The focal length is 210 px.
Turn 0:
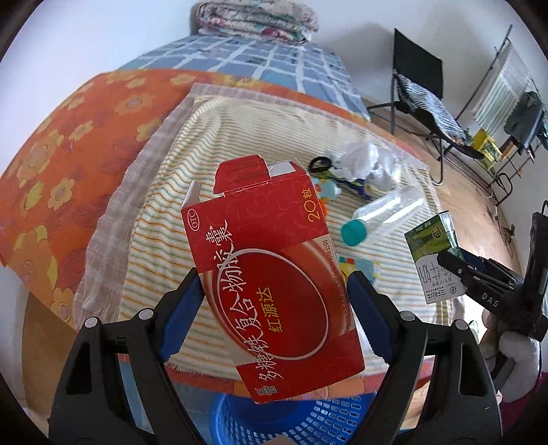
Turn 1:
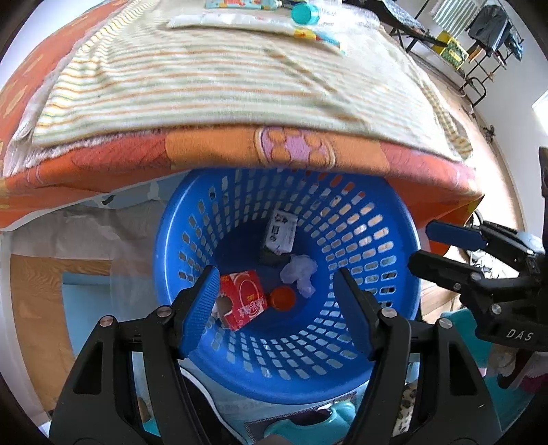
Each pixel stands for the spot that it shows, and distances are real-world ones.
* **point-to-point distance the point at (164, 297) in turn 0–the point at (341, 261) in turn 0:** 0.211m.
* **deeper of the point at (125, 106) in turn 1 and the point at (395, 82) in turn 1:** The point at (395, 82) in turn 1.
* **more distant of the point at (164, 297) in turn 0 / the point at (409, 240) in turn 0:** The point at (409, 240) in turn 0.
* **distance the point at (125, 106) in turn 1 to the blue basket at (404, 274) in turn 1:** 0.294m.
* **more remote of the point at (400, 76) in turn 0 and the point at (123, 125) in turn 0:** The point at (400, 76) in turn 0.
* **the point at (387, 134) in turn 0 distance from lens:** 0.553m.
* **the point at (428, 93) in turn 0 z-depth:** 0.955m.
